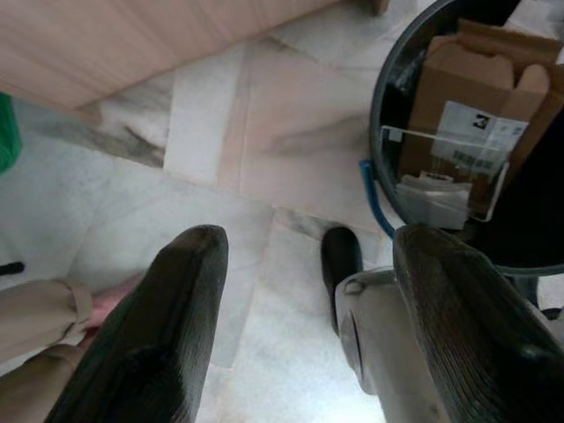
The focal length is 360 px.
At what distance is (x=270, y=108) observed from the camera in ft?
2.141

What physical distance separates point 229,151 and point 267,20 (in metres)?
0.230

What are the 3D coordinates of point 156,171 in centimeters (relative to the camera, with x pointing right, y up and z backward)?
(-24.3, 7.6, -67.9)

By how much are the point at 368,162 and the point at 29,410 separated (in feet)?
1.744

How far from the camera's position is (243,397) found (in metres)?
0.651

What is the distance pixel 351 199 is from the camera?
63.2 cm

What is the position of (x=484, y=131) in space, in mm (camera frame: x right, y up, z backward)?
(247, 98, -435)

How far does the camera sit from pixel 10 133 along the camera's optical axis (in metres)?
0.694

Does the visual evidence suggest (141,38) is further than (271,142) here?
No

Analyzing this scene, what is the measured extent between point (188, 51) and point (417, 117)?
35.6cm

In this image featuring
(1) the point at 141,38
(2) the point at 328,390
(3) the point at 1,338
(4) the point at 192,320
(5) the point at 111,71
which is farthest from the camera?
(2) the point at 328,390

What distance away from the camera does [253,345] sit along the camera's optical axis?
2.129 feet

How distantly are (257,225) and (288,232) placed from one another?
0.058m

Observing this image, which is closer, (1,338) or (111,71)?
(1,338)

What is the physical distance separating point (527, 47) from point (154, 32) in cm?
43.5

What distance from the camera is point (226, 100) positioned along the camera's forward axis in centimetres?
66.2

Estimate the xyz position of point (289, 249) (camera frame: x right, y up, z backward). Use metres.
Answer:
(0.010, -0.069, -0.645)

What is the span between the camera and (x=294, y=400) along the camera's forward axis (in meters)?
0.638

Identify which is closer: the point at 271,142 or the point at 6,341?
the point at 6,341

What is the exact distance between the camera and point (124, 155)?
0.687 m

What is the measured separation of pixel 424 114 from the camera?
0.467 meters

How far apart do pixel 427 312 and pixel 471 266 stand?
17 mm

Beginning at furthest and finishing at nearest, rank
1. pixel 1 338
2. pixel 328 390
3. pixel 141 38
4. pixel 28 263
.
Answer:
pixel 28 263, pixel 328 390, pixel 141 38, pixel 1 338
